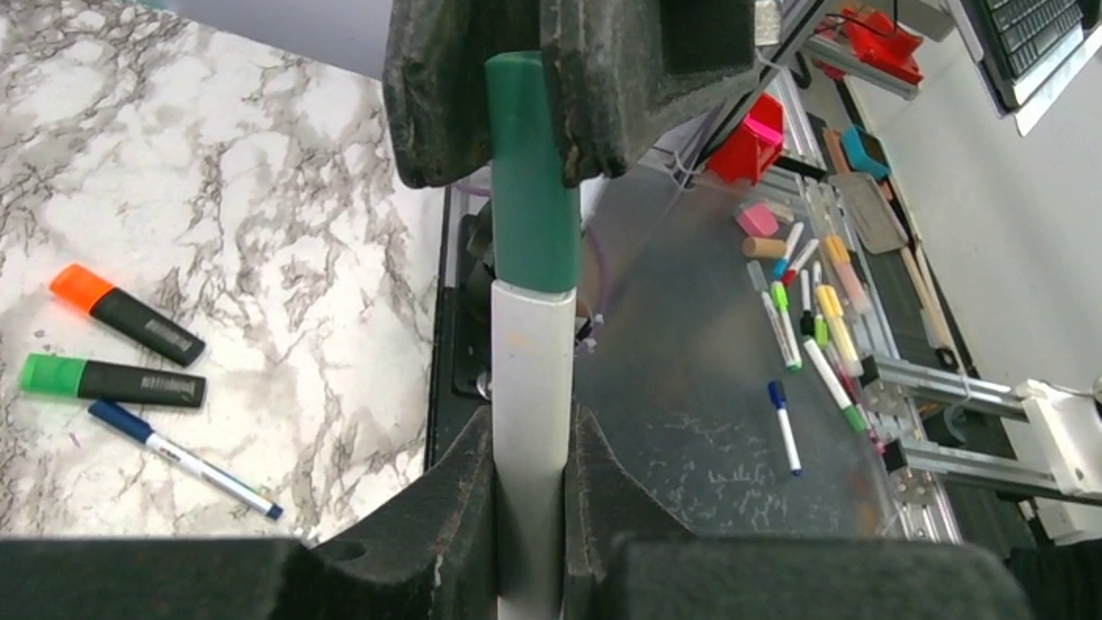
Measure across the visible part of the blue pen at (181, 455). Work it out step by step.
Physical size ≈ 14.1 cm
Edges: (94, 404), (280, 514)
Apparent size = √((280 - 94)² + (514 - 404)²) = 216 px
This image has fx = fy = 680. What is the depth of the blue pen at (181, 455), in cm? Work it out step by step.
Depth = focal length · physical size / apparent size = 680 · 14.1 / 216 = 44.4 cm
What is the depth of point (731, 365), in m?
0.73
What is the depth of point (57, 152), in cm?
53.4
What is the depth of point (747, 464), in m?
0.67
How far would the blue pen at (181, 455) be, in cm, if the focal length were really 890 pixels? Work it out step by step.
Depth = focal length · physical size / apparent size = 890 · 14.1 / 216 = 58.1 cm
